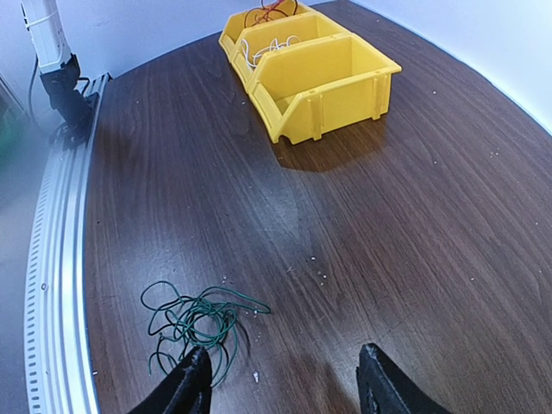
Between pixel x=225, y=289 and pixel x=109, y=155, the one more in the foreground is pixel x=225, y=289.
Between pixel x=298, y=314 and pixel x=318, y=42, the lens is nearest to pixel x=298, y=314.
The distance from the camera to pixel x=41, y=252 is 343 mm.
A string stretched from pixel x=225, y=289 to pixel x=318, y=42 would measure 344 mm.
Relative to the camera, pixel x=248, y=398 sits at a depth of 215 mm.
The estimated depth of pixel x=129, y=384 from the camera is 230 mm.
